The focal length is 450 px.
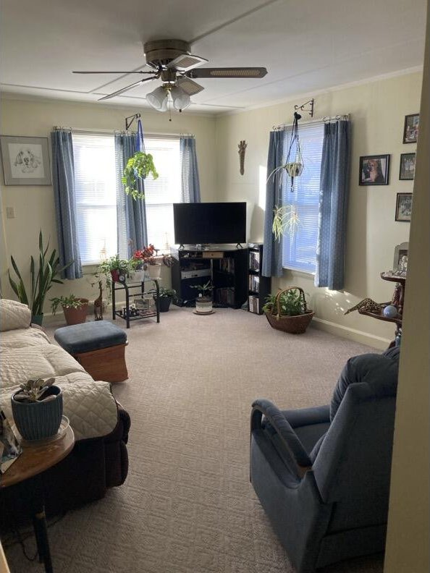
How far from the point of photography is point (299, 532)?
5.58 ft

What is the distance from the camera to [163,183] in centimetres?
601

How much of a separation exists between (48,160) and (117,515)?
13.3 feet

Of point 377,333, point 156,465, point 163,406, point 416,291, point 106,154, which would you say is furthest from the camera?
point 106,154

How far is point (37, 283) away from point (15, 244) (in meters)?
0.48

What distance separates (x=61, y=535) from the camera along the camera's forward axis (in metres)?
2.05

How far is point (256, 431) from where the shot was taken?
2137 mm

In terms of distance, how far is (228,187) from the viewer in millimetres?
6254

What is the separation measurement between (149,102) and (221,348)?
2365mm

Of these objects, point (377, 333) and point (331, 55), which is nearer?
point (331, 55)

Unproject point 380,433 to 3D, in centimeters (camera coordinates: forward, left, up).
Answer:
(149, -55, -49)

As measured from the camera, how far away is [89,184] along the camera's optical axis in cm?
543

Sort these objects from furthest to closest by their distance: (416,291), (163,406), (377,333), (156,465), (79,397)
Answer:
(377,333) → (163,406) → (156,465) → (79,397) → (416,291)

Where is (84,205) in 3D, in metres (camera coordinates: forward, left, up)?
(5.43, 1.58, 0.98)

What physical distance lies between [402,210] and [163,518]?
3.18 m

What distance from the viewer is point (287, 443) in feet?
5.90

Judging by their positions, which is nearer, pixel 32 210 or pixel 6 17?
pixel 6 17

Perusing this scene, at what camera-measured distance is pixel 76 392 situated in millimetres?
2131

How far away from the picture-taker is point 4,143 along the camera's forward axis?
15.6 ft

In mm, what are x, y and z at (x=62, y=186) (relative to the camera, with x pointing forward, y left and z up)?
(5012, 1701, 1119)

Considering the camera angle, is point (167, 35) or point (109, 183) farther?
point (109, 183)

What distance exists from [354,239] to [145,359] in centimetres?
235

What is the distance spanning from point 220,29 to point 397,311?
230 centimetres
